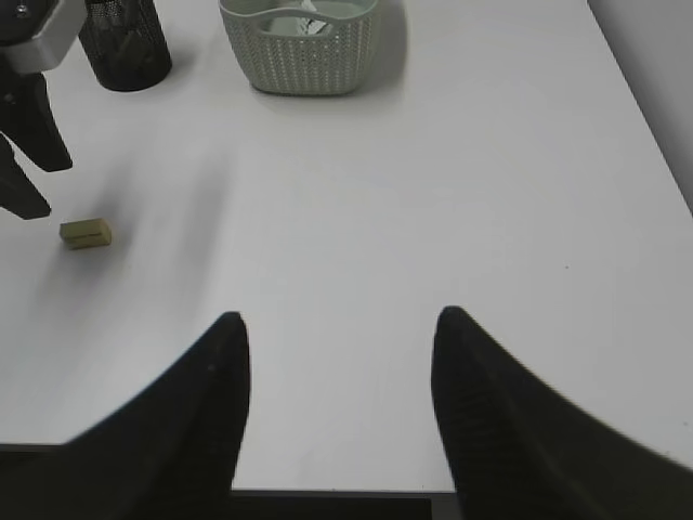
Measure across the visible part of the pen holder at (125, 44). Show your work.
Physical span ≈ 7.5 cm
Edge pixels: (86, 54), (162, 30)
Span in the image = √((162 - 86)² + (54 - 30)²) = 80 px
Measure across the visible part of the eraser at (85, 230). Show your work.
Physical span ≈ 2.2 cm
Edge pixels: (84, 220), (87, 247)
Span in the image = √((87 - 84)² + (247 - 220)²) = 27 px
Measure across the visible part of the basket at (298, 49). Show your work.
Physical span ≈ 13.4 cm
Edge pixels: (232, 48), (376, 48)
Span in the image = 376 - 232 = 144 px
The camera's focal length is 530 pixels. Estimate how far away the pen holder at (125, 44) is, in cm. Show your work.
Depth = focal length × physical span / span in the image = 530 × 7.5 / 80 = 49.7 cm
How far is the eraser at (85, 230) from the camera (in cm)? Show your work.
Depth = focal length × physical span / span in the image = 530 × 2.2 / 27 = 43.2 cm
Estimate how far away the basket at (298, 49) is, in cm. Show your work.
Depth = focal length × physical span / span in the image = 530 × 13.4 / 144 = 49.3 cm
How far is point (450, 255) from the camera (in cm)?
40.4
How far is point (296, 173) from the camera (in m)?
0.462
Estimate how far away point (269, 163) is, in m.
0.471
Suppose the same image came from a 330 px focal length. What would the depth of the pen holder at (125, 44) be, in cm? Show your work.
Depth = focal length × physical span / span in the image = 330 × 7.5 / 80 = 30.9 cm
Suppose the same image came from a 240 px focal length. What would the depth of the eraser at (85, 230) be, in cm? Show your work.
Depth = focal length × physical span / span in the image = 240 × 2.2 / 27 = 19.6 cm
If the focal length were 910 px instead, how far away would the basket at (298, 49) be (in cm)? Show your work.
Depth = focal length × physical span / span in the image = 910 × 13.4 / 144 = 84.7 cm
